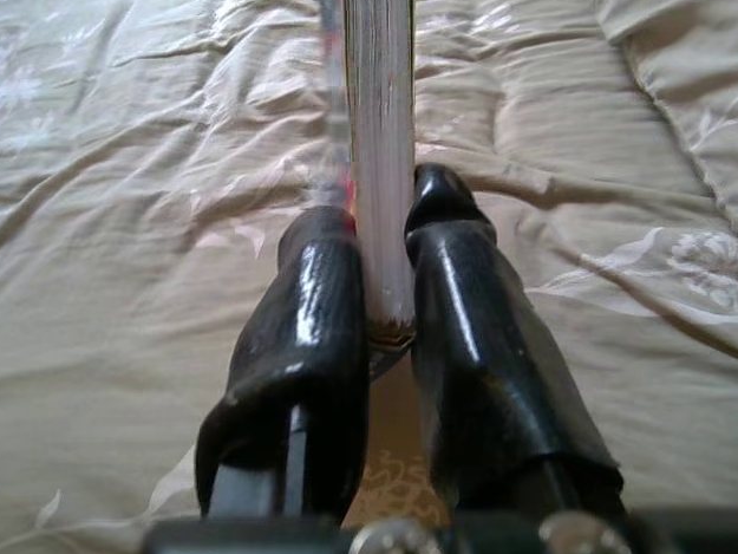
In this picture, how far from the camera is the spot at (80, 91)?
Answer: 513mm
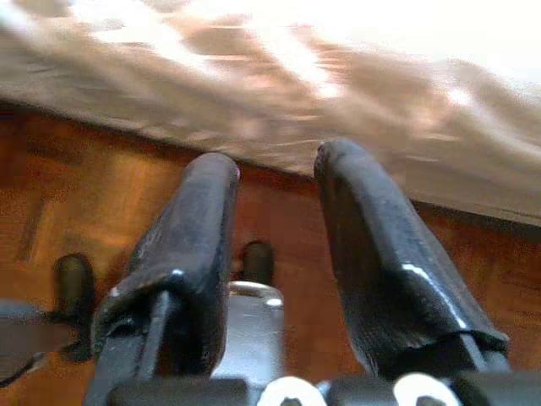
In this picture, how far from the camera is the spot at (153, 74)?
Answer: 311mm
